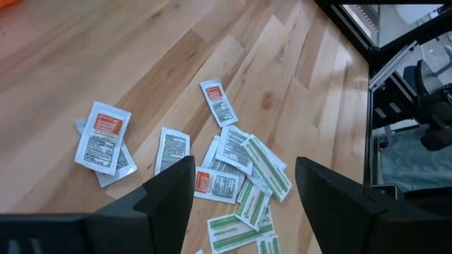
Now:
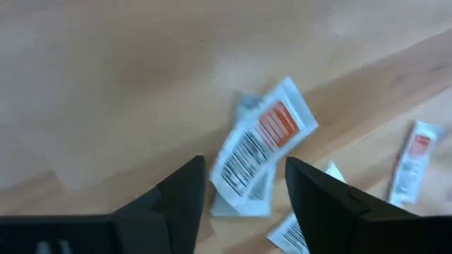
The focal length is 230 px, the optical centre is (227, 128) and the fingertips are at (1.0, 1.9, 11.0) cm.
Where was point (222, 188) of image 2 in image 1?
[91, 165]
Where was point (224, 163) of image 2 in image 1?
[85, 154]
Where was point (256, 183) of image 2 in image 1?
[116, 158]
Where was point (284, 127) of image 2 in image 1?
[111, 123]
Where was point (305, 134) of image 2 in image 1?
[127, 121]
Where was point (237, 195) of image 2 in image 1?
[106, 167]
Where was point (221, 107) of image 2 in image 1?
[69, 133]
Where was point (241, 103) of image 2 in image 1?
[79, 126]
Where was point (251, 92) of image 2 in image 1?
[81, 118]
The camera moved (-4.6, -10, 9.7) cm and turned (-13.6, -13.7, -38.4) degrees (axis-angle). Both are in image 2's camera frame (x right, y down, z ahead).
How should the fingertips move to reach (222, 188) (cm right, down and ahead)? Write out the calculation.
In image 1: (91, 165)
Lens distortion: small
Corrected for the turn = (91, 165) rotated by (13.6, 13.7, 38.4) degrees = (174, 44)
Parallax in y = 44 - 188 = -144 px
Pixels from centre = 44 - 128 = -84 px
Depth = (focal length * move down - pixels from centre * move ahead) / parallax = (230 * (-10) - (-84) * 9.7) / (-144) = (-2300 - (-814.8)) / (-144) = -1485.2 / (-144) = 10.3 cm
Right of the camera = (x - centre x) * depth / focal length = (222 - 227) * 10.3 / 230 = -0.2 cm
Down from the camera = (y - centre y) * depth / focal length = (188 - 128) * 10.3 / 230 = 2.7 cm
From the fingertips = (right, down, depth) - fingertips = (-0.2, 2.7, 10.3) - (1.0, 1.9, 11.0) = (-1.2, 0.8, -0.7) cm
Between the fingers? yes
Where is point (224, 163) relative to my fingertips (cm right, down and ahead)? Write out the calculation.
In image 1: (85, 154)
Lens distortion: small
Corrected for the turn = (85, 154) rotated by (13.6, 13.7, 38.4) degrees = (175, 32)
Parallax in y = 32 - 163 = -131 px
Pixels from centre = 32 - 128 = -96 px
Depth = (focal length * move down - pixels from centre * move ahead) / parallax = (230 * (-10) - (-96) * 9.7) / (-131) = (-2300 - (-931.2)) / (-131) = -1368.8 / (-131) = 10.4 cm
Right of the camera = (x - centre x) * depth / focal length = (224 - 227) * 10.4 / 230 = -0.1 cm
Down from the camera = (y - centre y) * depth / focal length = (163 - 128) * 10.4 / 230 = 1.6 cm
From the fingertips = (right, down, depth) - fingertips = (-0.1, 1.6, 10.4) - (1.0, 1.9, 11.0) = (-1.1, -0.3, -0.6) cm
Between the fingers? yes
